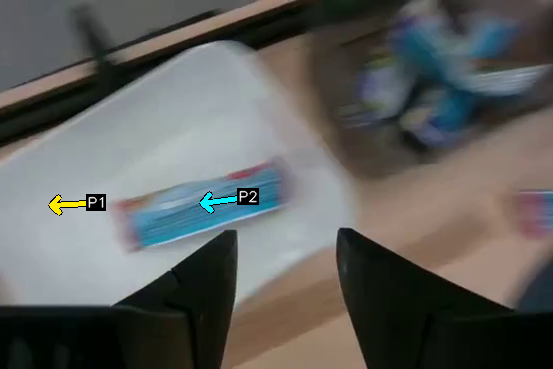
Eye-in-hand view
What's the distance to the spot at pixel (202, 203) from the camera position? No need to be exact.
~0.24 m
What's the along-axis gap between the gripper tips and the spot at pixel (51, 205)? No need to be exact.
~0.12 m
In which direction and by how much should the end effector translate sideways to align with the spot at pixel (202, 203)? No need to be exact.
left: 0.05 m
